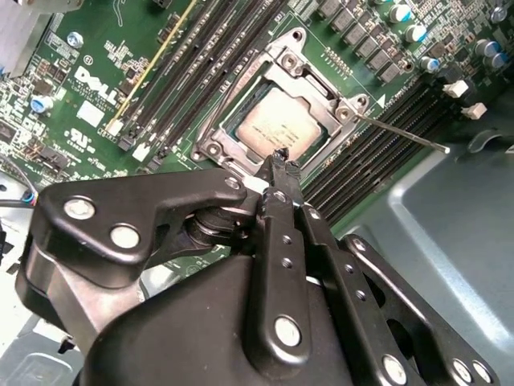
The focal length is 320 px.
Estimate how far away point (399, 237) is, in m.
0.196
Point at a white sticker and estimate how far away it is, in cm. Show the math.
Position in the image: (90, 112)
Edges: (80, 107), (100, 120)
Apparent span = √((100 − 80)² + (120 − 107)²) = 24 px
Physical span ≈ 1.4 cm
Depth = focal length × physical span / apparent span = 320 × 1.4 / 24 = 18.7 cm
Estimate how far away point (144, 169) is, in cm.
21.5
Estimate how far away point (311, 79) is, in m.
0.184
